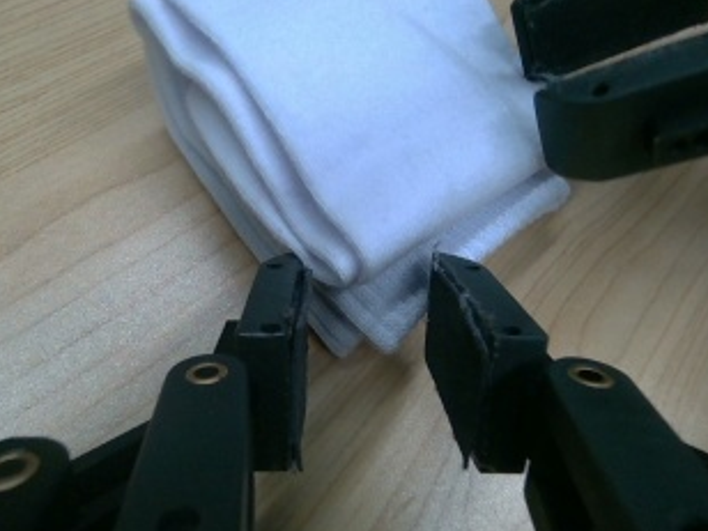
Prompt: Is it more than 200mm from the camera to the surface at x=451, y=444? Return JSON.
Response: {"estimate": false}

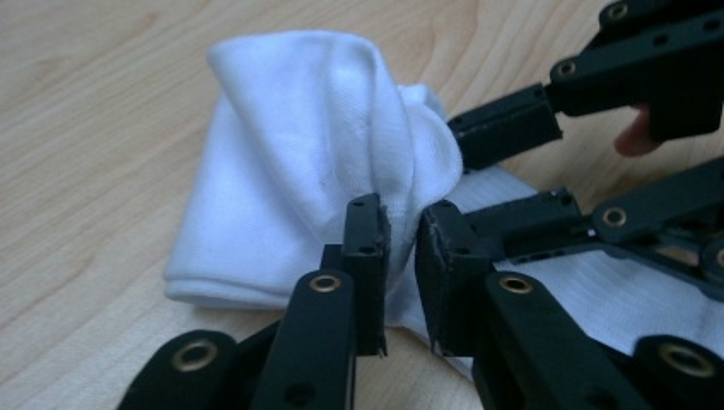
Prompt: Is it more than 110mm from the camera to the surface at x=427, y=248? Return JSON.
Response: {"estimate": false}

